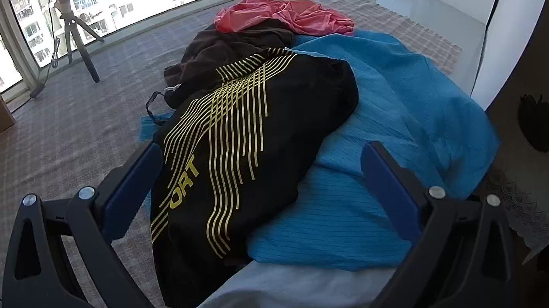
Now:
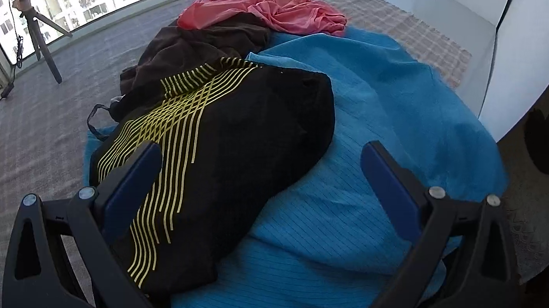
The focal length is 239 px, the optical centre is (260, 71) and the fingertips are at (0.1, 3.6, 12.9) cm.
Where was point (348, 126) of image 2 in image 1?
[367, 95]
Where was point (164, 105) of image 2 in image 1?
[224, 86]
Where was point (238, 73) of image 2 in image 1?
[284, 59]
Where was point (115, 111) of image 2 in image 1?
[172, 98]
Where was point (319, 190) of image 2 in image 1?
[355, 132]
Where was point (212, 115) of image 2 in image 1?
[272, 87]
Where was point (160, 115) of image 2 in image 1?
[226, 91]
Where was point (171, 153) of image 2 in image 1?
[242, 116]
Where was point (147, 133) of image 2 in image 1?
[218, 104]
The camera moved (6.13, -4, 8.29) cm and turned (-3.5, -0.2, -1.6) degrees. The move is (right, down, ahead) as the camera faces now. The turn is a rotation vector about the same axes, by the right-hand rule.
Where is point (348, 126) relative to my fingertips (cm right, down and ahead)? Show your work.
In image 1: (367, 95)
Lens distortion: small
With the camera's turn undone = (367, 95) rotated by (3.5, 0.2, 1.6) degrees = (367, 83)
Disparity in y = 83 - 126 = -43 px
Pixels from centre = 83 - 71 = 12 px
Depth = (focal length * move down - pixels from centre * move ahead) / disparity = (239 * (-4) - 12 * 8.29) / (-43) = (-956 - 99.48) / (-43) = -1055.48 / (-43) = 24.5 cm
Right of the camera ~ 9.7 cm
Down from the camera ~ 6.1 cm
From the fingertips = (right, down, depth) - fingertips = (9.7, 6.1, 24.5) - (0.1, 3.6, 12.9) = (9.6, 2.5, 11.6) cm
Between the fingers? no
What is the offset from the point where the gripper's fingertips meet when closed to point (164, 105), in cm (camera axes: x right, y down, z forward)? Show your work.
In image 1: (224, 86)
Lens distortion: too large to triangulate
Depth by eye ~ 26.7 cm
Right of the camera ~ -11.4 cm
Down from the camera ~ 4.1 cm
From the fingertips = (right, down, depth) - fingertips = (-11.4, 4.1, 26.7) - (0.1, 3.6, 12.9) = (-11.5, 0.5, 13.8) cm
Between the fingers? no
